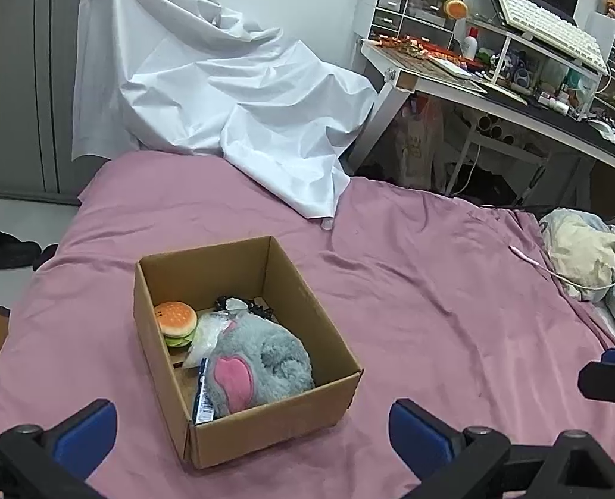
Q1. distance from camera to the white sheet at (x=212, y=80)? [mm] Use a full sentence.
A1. Looking through the camera, the white sheet at (x=212, y=80) is about 899 millimetres away.

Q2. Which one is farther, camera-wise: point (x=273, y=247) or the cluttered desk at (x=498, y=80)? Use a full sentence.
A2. Between point (x=273, y=247) and the cluttered desk at (x=498, y=80), the greater distance from the camera belongs to the cluttered desk at (x=498, y=80).

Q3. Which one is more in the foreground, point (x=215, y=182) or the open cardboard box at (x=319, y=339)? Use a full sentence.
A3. In the depth comparison of point (x=215, y=182) and the open cardboard box at (x=319, y=339), the closer one is the open cardboard box at (x=319, y=339).

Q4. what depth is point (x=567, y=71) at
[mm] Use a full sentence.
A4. Seen from the camera, point (x=567, y=71) lies at a depth of 1122 millimetres.

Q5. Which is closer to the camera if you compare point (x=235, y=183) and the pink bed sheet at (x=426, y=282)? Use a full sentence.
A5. Measured from the camera, the closer of point (x=235, y=183) and the pink bed sheet at (x=426, y=282) is the pink bed sheet at (x=426, y=282).

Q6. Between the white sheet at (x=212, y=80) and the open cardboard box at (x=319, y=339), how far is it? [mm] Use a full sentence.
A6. In the real scene, the open cardboard box at (x=319, y=339) and the white sheet at (x=212, y=80) are separated by 692 millimetres, point to point.

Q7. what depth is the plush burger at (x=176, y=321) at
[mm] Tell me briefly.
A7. The depth of the plush burger at (x=176, y=321) is 434 millimetres.

